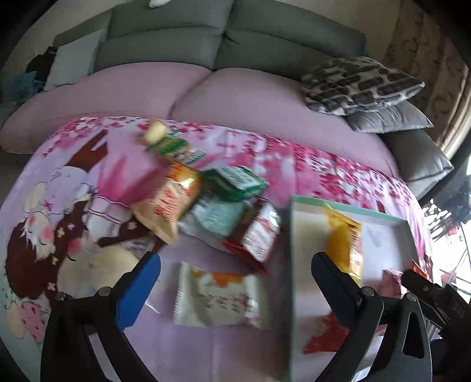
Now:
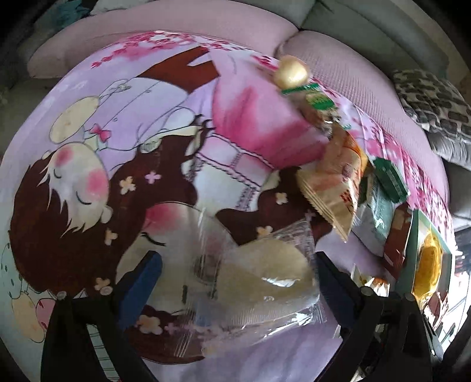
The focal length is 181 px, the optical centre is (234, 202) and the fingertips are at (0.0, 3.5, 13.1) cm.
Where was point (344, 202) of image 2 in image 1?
[160, 216]
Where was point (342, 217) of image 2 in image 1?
[164, 227]
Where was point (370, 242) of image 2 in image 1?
[212, 241]
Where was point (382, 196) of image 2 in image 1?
[220, 200]
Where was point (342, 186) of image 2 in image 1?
[151, 206]
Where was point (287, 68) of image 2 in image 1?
[150, 129]
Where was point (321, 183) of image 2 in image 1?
[140, 208]
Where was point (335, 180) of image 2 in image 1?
[145, 203]
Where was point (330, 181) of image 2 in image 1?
[143, 205]
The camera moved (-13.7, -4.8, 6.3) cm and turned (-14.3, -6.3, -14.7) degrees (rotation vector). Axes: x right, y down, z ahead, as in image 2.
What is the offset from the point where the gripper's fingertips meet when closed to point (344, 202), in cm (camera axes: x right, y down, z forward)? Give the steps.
Match in image 1: (160, 216)
Lens distortion: too large to triangulate
Estimated depth ≈ 11.9 cm
Right of the camera ≈ 8.3 cm
Down from the camera ≈ 0.0 cm
From the fingertips = (right, down, depth) − fingertips = (8.3, 0.0, 11.9) − (0.0, 3.5, 13.1) = (8.3, -3.5, -1.2) cm
Would the fingertips close on that exact spot? no
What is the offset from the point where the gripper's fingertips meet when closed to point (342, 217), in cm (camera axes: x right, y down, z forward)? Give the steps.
Match in image 1: (164, 227)
Lens distortion: too large to triangulate
Estimated depth ≈ 12.3 cm
Right of the camera ≈ 8.4 cm
Down from the camera ≈ 1.2 cm
From the fingertips = (right, down, depth) − fingertips = (8.4, 1.2, 12.3) − (0.0, 3.5, 13.1) = (8.4, -2.3, -0.8) cm
Would the fingertips close on that exact spot? no
